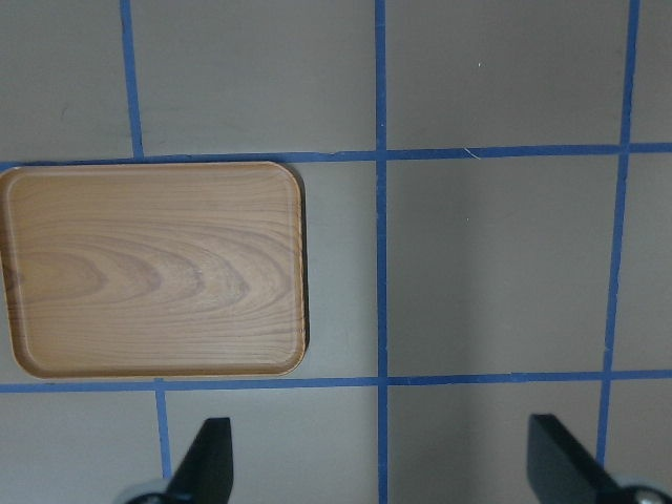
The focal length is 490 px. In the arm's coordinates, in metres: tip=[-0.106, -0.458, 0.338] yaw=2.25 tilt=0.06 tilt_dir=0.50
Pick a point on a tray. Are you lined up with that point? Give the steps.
Tray: pixel (145, 270)
Going straight down, the gripper lands at: (354, 253)
Gap right in the picture ≈ -0.217 m
Gap up in the picture ≈ -0.016 m
Picture right, in the arm's axes = (cos(yaw), sin(yaw)) = (cos(2.25), sin(2.25)) = (-0.628, 0.778)
Picture up, in the arm's axes = (-sin(yaw), cos(yaw)) = (-0.778, -0.628)
Move = gap right × picture right + gap up × picture up = -0.217 × (-0.628, 0.778) + (-0.016) × (-0.778, -0.628) = (0.149, -0.159) m
New position = tip + move = (-0.106, -0.458) + (0.149, -0.159) = (0.043, -0.617) m
Length of the move = √(0.149² + (-0.159)²) = 0.218 m
Lined up (within 0.02 m)? 0.218 ≥ 0.02, so no
